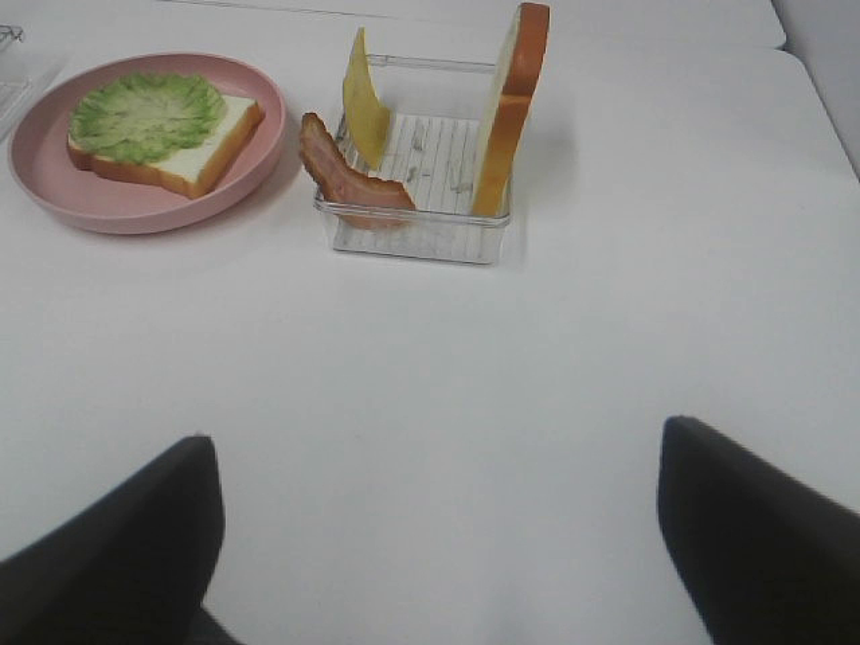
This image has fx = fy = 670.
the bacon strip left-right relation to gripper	Left
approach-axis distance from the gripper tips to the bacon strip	14.5 inches
